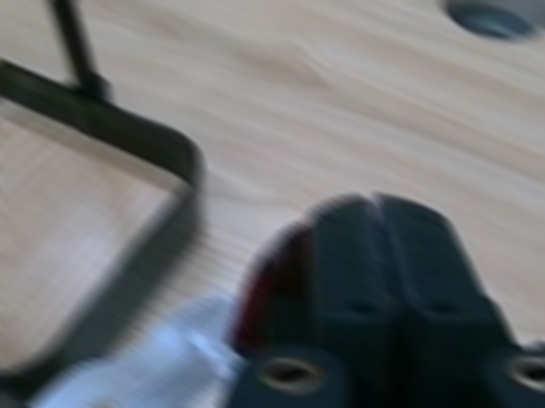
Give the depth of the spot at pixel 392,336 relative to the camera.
0.080m
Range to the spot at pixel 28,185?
0.252m
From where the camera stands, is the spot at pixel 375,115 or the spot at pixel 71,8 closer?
the spot at pixel 71,8
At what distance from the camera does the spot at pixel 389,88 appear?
0.297m
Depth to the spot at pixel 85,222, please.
0.242m
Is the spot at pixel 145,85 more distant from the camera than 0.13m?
yes
